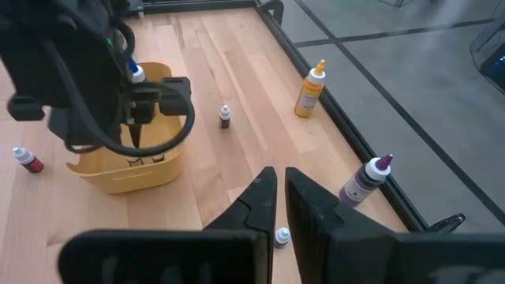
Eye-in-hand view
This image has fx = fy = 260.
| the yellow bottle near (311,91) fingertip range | 370 millimetres |
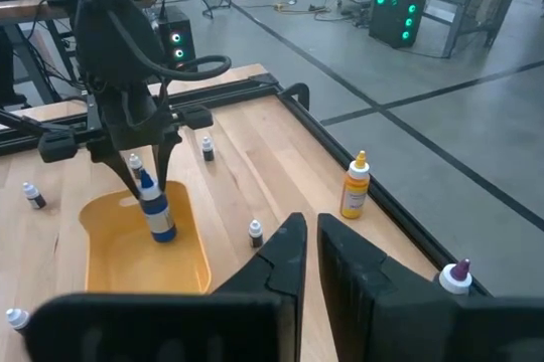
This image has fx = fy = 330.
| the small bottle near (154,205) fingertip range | 353 millimetres |
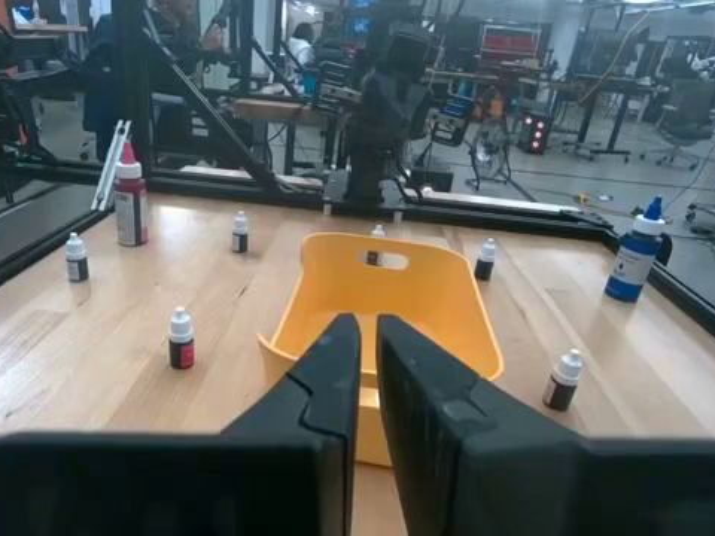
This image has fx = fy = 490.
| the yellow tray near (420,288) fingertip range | 340 millimetres |
